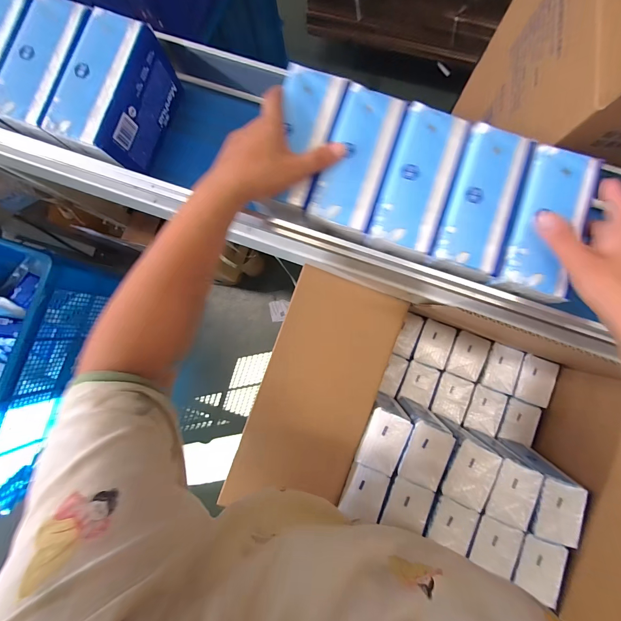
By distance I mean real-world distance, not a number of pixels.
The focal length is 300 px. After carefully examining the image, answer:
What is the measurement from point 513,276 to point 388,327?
0.203 m

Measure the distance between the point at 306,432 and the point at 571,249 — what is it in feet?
1.255

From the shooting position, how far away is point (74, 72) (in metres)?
0.309

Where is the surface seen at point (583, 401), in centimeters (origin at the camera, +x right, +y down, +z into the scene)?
(44.0, 14.7, 48.7)

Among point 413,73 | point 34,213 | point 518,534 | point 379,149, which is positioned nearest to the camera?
point 379,149

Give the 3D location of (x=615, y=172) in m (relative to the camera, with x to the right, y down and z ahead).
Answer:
(0.300, -0.136, 0.290)

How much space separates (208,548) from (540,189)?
39.9 centimetres

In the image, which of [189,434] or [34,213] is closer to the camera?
[34,213]

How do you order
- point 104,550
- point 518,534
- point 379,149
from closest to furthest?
1. point 104,550
2. point 379,149
3. point 518,534

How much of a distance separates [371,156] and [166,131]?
0.898 feet

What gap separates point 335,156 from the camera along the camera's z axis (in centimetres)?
27.8

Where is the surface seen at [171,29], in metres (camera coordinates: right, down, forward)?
(-0.343, -0.697, 0.744)

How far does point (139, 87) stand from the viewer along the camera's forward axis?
32.3 centimetres

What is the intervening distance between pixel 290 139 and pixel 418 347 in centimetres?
45.8

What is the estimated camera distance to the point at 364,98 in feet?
0.953

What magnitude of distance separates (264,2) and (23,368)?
130.9cm

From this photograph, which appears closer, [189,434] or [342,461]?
[342,461]

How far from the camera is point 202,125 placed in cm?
42.7

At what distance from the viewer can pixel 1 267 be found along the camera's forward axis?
1092 mm

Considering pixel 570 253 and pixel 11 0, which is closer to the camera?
pixel 570 253

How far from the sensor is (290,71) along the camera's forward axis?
0.980ft

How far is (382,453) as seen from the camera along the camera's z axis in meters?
0.463

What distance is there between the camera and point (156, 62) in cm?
33.3
